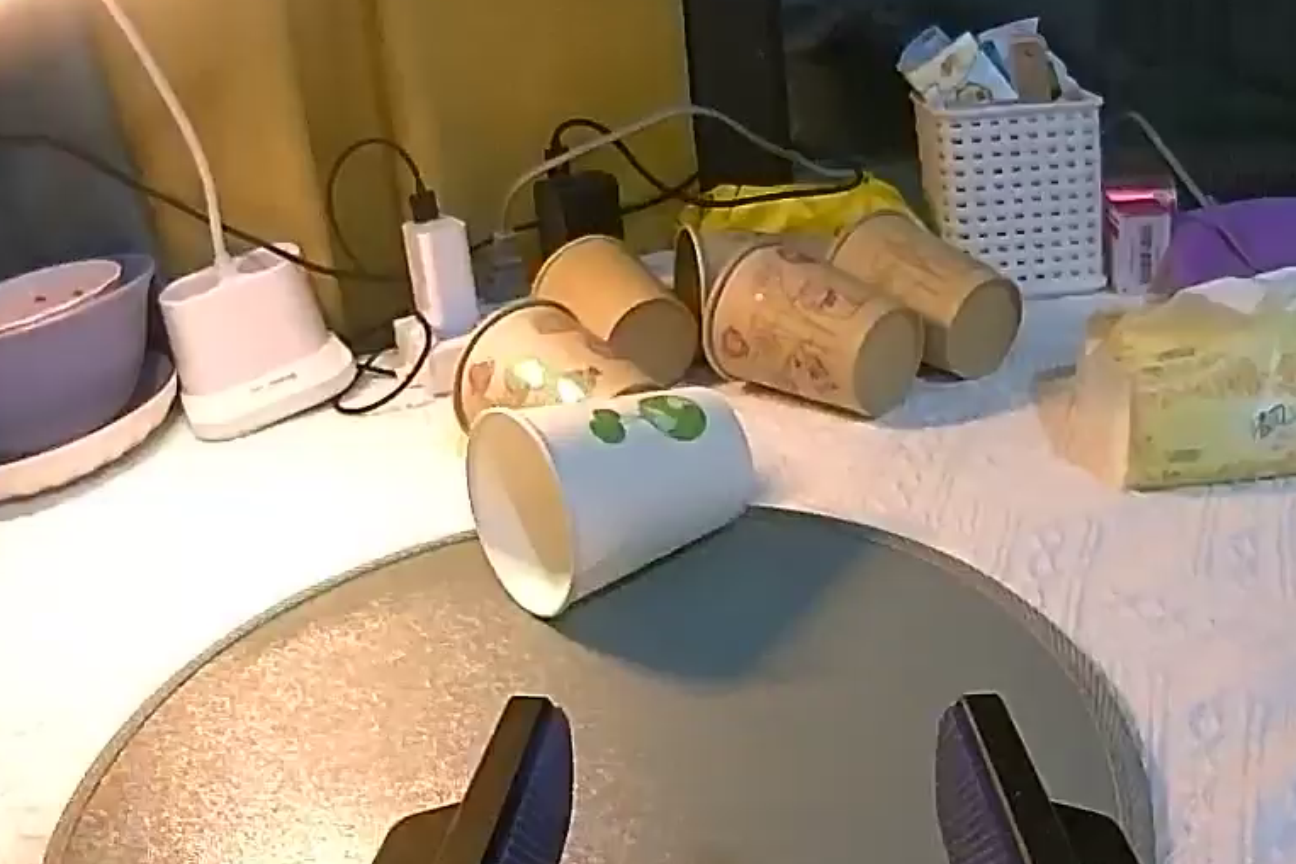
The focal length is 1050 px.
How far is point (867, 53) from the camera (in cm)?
68.1
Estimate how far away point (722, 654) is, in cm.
32.3
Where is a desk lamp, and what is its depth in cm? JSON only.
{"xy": [252, 343], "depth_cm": 54.9}
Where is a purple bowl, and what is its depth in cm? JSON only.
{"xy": [34, 389], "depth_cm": 45.6}
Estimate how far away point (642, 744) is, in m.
0.288
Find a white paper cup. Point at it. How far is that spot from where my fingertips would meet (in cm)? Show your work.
Where the fingertips would meet: at (757, 740), depth ≈ 12.9 cm
White paper cup: at (581, 496), depth ≈ 31.7 cm
Ahead = object depth − fingertip depth = 31.7 − 12.9 = 18.8 cm
Right of the fingertips ≈ -5.2 cm
Down from the fingertips ≈ -2.3 cm
Distance = √(ahead² + right² + down²) = √(18.8² + (-5.2)² + (-2.3)²) = 19.6 cm
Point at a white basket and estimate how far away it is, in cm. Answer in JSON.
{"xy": [1016, 175], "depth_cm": 55.8}
